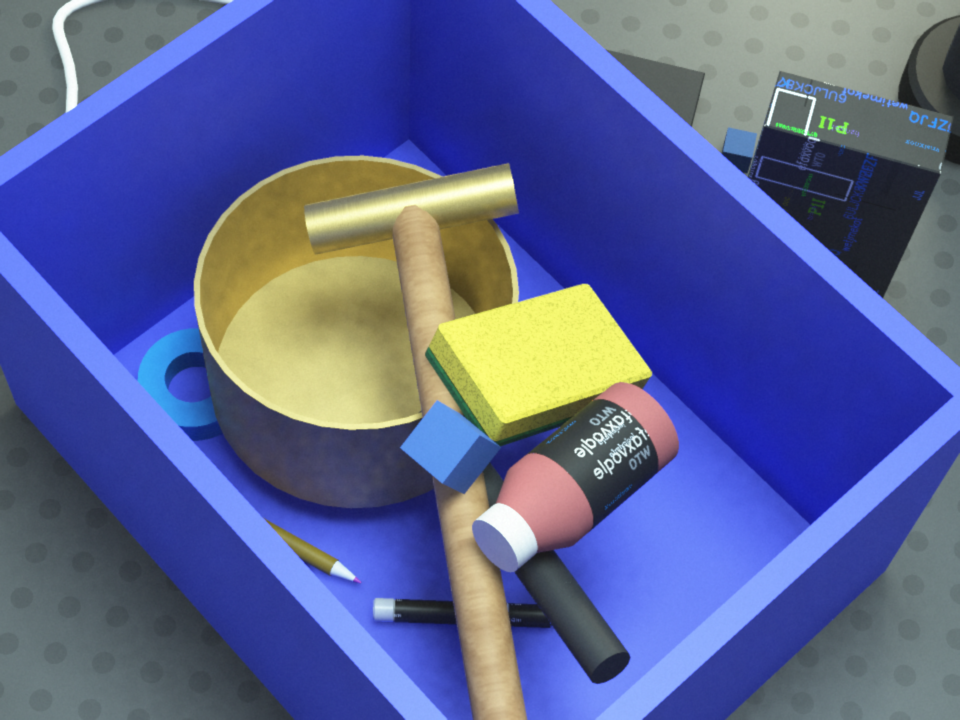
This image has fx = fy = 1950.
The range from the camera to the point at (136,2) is 49 in.
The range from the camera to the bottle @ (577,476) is 36 in.
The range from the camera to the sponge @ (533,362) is 38 in.
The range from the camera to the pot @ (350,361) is 43 in.
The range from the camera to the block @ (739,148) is 47 in.
